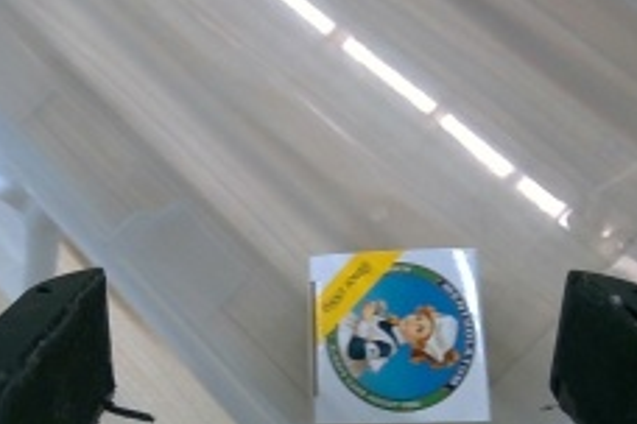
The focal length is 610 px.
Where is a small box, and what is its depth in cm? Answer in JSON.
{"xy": [400, 372], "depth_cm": 15.5}
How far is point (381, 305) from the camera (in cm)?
15.9
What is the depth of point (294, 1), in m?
0.258
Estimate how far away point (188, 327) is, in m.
0.234
